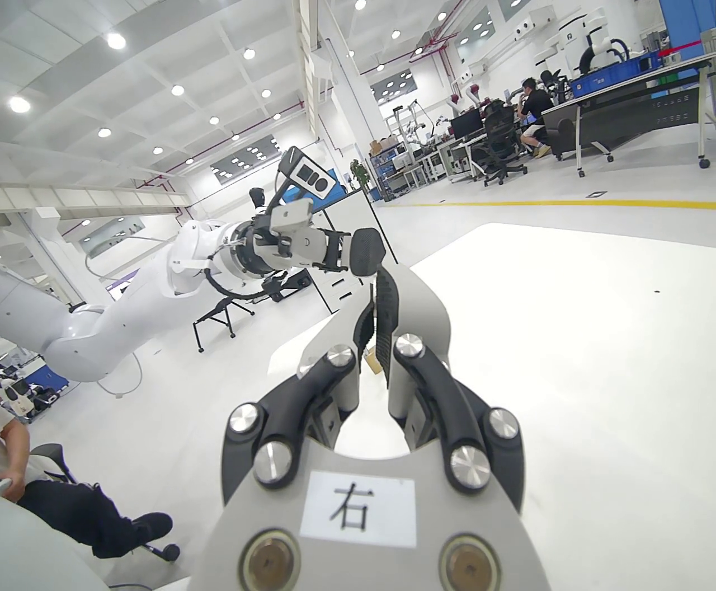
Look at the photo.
Where along the depth axis is the surface at x=173, y=425, counting from the camera in metres? 2.18m
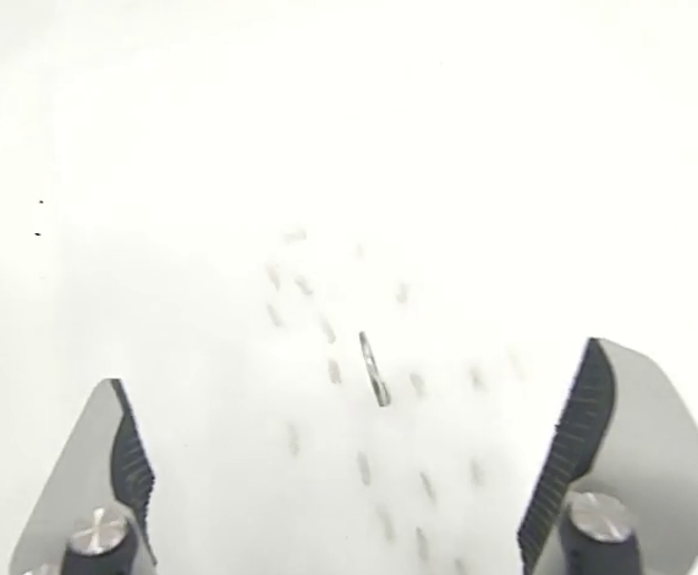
Where along the depth axis is the surface at x=146, y=405, counting from the camera in metres? 0.17m
